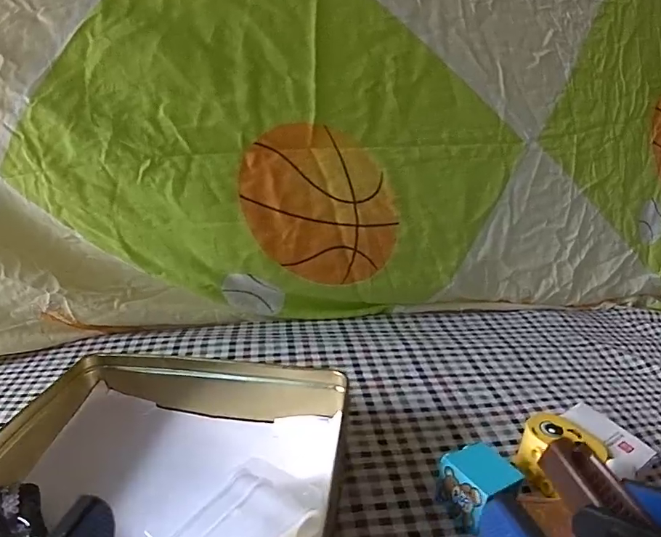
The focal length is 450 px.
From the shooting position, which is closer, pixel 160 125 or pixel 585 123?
pixel 160 125

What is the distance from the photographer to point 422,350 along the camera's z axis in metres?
0.419

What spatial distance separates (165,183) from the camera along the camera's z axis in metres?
0.381

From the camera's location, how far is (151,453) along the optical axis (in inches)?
9.85

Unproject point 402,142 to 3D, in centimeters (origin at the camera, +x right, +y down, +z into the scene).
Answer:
(7.0, -12.6, 42.3)

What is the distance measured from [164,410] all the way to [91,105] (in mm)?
277

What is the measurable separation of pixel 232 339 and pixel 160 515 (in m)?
0.235

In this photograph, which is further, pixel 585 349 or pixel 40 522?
pixel 585 349

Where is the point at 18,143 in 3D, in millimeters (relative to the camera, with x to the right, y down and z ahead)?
(-283, -137, 333)

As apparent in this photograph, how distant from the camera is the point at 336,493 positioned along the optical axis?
188 mm

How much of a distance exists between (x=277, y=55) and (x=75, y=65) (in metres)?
0.183

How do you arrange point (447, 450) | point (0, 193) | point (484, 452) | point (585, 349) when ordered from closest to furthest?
1. point (484, 452)
2. point (447, 450)
3. point (0, 193)
4. point (585, 349)

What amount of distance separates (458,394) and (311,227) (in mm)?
202

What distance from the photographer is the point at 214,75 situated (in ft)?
1.193

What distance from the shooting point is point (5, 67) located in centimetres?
30.4

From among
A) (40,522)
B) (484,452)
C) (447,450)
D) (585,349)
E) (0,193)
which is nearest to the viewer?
(40,522)

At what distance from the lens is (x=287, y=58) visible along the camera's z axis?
376 millimetres

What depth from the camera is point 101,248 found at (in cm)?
39.6

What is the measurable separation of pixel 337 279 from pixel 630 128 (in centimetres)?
45.7

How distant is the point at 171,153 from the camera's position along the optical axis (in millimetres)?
375

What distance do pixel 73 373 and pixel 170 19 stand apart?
0.313 m

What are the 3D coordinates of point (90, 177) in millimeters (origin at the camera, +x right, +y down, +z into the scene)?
(-216, -95, 364)
